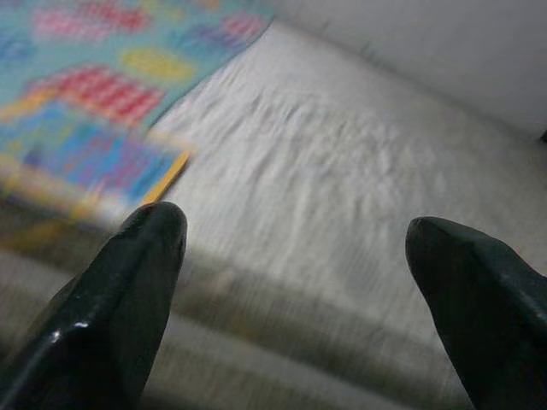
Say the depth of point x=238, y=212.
0.381 meters.
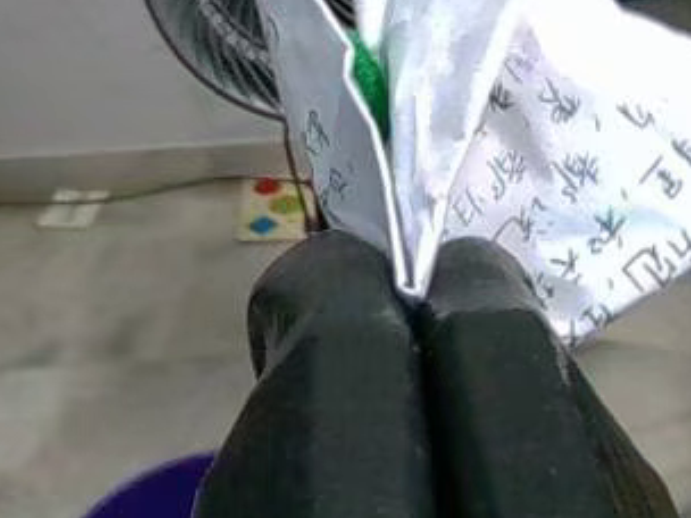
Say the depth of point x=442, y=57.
0.094 meters.
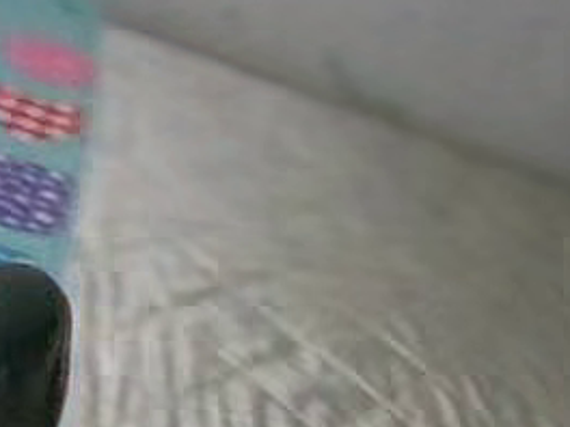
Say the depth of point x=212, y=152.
1.077 meters.
